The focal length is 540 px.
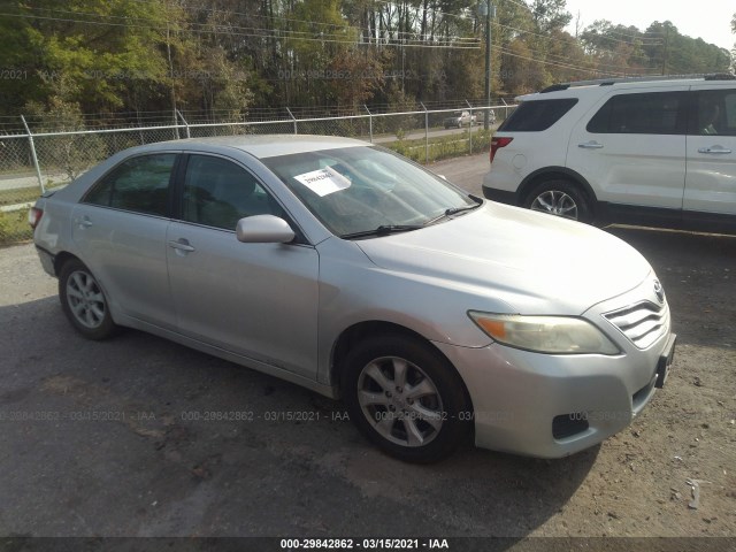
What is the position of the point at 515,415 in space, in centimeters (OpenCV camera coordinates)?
(64, 61, 237)

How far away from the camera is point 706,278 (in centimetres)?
533

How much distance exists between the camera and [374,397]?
2.75 m

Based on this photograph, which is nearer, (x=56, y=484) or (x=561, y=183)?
(x=56, y=484)

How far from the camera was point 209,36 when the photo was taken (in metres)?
36.6

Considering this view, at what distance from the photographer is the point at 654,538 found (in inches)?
88.9

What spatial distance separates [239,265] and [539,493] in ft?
6.47

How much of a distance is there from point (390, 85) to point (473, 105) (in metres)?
8.74

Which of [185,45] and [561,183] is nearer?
[561,183]

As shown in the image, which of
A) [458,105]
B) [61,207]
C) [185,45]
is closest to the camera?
[61,207]

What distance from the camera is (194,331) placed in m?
3.48

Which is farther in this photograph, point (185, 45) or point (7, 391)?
point (185, 45)

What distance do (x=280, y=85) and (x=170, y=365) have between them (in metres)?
41.9

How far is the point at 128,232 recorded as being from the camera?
374cm

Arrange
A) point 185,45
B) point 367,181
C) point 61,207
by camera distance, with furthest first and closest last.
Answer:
point 185,45 → point 61,207 → point 367,181

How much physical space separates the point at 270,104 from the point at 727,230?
40028mm

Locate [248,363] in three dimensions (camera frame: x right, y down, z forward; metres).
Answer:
(-0.72, 0.53, 3.27)

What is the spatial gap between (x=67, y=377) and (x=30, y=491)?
4.16 ft

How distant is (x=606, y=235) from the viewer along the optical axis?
3.42m

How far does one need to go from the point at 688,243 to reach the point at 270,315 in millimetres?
5728

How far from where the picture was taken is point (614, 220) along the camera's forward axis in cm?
623

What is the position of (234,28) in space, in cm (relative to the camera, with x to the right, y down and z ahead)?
(-959, -1773, 3881)

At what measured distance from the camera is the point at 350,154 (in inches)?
144
